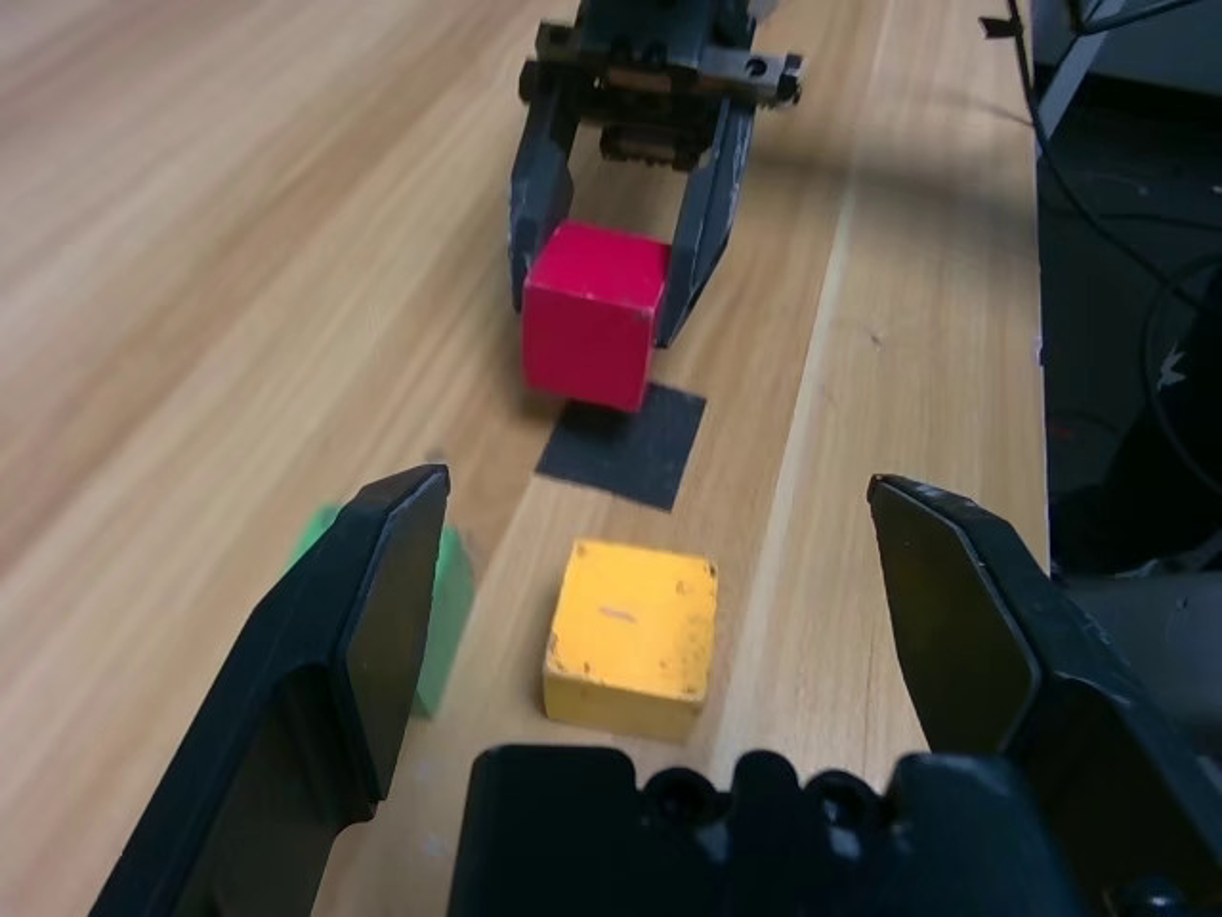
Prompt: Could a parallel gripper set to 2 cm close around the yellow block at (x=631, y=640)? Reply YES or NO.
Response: NO.

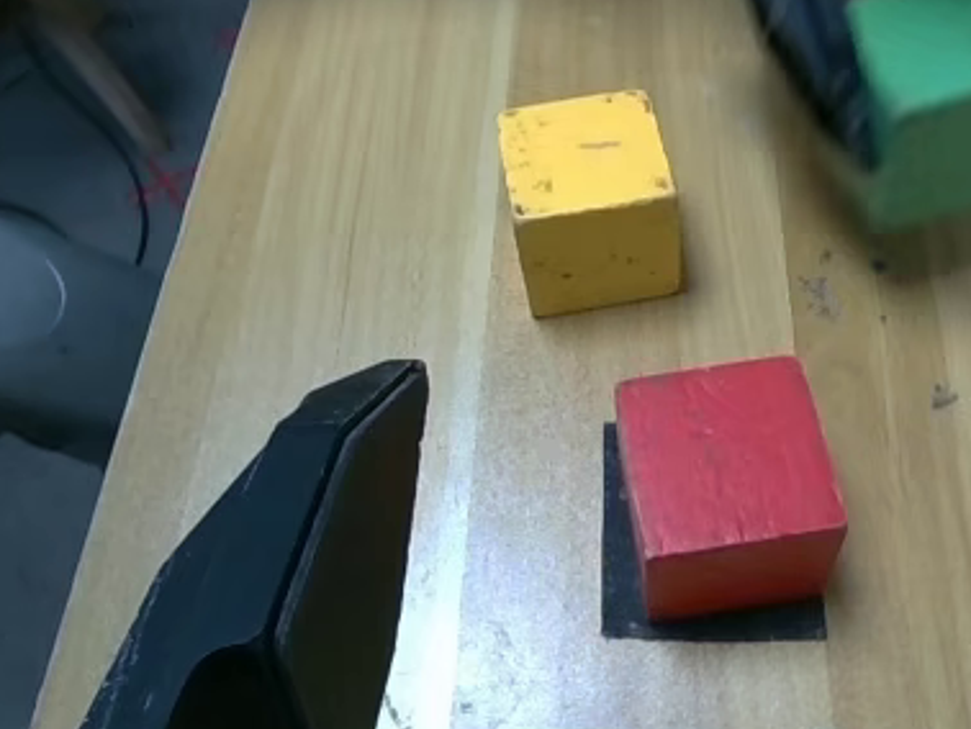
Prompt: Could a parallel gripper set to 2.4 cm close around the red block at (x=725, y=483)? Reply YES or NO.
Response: NO.

